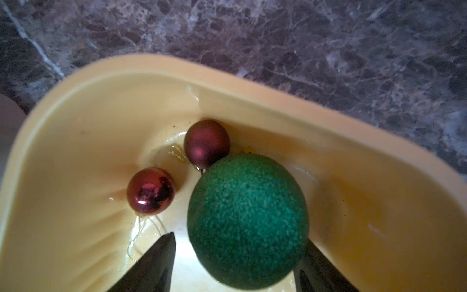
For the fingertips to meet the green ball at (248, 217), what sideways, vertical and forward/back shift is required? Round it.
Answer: right 1 cm / up 3 cm / back 1 cm
